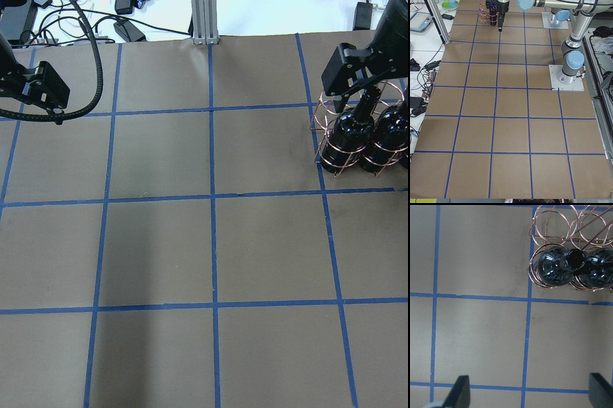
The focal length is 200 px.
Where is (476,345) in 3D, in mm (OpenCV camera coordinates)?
(-92, 103, 514)

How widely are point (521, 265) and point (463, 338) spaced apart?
241mm

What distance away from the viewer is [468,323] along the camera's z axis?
511mm

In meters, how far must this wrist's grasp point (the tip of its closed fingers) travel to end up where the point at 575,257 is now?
0.18

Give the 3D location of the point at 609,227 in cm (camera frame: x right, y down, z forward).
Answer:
(24.1, -19.3, 47.5)

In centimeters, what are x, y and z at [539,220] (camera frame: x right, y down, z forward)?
(7.1, -21.8, 48.8)

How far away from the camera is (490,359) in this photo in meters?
0.52

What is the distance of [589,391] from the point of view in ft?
0.47

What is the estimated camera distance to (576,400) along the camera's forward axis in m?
0.52

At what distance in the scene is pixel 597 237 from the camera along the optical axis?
0.49 meters

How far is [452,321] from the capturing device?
1.677 ft

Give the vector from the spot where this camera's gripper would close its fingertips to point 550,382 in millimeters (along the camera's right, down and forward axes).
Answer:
(89, 143, 358)

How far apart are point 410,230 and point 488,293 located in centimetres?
25.3

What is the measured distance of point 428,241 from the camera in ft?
1.63

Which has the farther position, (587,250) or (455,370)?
(455,370)

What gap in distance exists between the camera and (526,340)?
1.675 ft

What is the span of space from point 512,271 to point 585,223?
0.721 feet

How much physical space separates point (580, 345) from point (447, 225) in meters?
0.46

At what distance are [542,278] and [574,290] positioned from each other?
173 millimetres

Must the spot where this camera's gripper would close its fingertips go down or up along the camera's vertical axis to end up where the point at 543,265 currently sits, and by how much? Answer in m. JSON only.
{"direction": "up", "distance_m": 0.131}

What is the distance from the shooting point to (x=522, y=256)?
49.6cm

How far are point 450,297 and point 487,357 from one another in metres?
0.18

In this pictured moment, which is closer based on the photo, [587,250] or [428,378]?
[587,250]

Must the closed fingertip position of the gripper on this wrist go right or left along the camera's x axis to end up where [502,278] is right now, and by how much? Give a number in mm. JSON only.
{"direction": "left", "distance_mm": 38}
